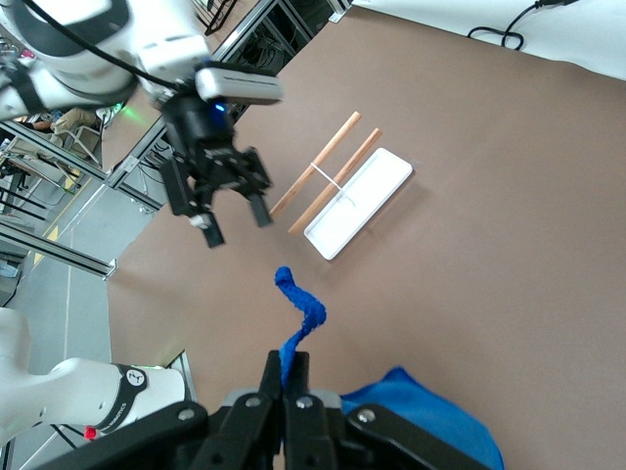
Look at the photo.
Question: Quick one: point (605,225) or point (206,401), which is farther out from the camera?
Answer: point (206,401)

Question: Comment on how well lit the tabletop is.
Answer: The tabletop is brightly and fairly evenly lit, with only soft shadows.

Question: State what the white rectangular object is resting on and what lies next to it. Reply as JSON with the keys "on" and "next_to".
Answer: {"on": "brown work surface", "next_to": "two wooden sticks"}

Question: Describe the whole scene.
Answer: A brown work surface holds two wooden sticks, a white rectangular object and some blue cloth. A black gripper reaches in from the bottom edge, and a white robot arm with a black gripper hangs over the upper left. Another white robot arm, metal framing and a grey floor are visible along the left side.

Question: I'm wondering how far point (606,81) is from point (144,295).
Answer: 114.7 cm

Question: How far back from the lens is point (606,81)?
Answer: 56.8 cm

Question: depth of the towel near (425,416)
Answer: 27.3 cm

